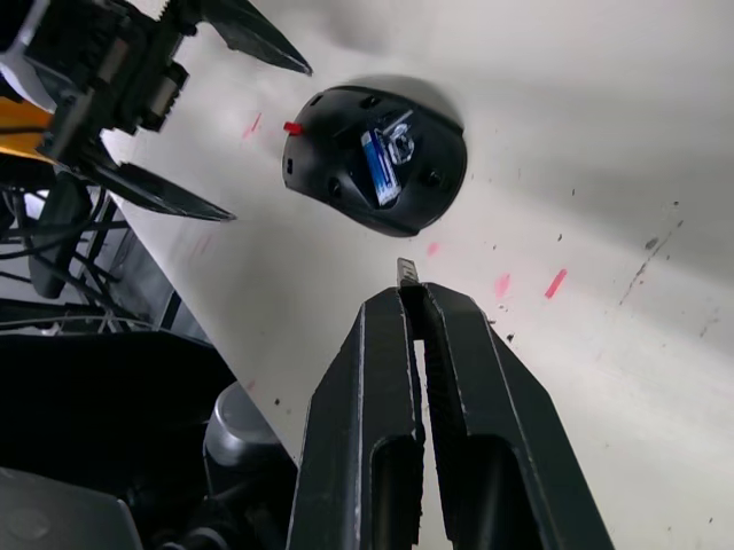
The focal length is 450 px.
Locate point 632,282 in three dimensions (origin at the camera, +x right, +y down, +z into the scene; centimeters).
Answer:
(8.6, 0.5, 14.4)

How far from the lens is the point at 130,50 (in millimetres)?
192

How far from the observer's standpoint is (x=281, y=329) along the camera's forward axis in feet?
0.80

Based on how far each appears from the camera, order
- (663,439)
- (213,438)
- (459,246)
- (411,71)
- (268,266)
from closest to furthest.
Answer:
(663,439) → (459,246) → (411,71) → (268,266) → (213,438)

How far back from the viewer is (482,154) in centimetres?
18.7

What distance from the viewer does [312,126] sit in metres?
0.22

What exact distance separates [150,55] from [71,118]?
45 mm

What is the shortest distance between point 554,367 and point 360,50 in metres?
0.19

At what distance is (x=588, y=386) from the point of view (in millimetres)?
146

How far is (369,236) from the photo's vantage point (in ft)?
0.72

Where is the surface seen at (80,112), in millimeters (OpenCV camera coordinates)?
(-120, -65, 187)

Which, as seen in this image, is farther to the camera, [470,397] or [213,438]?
[213,438]

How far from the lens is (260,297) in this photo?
261 millimetres

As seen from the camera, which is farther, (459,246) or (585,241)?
(459,246)

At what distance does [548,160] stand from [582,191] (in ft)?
0.06

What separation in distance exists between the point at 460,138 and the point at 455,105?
1.9cm

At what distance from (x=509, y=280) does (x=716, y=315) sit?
0.06 metres

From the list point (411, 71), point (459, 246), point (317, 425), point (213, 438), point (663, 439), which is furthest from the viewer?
point (213, 438)

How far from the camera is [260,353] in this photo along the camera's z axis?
252 millimetres

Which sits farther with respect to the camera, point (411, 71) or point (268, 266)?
point (268, 266)

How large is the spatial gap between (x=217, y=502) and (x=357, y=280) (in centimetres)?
25.8

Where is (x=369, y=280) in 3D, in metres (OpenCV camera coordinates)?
(0.002, 0.006, 0.214)

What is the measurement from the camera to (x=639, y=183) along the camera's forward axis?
0.482ft
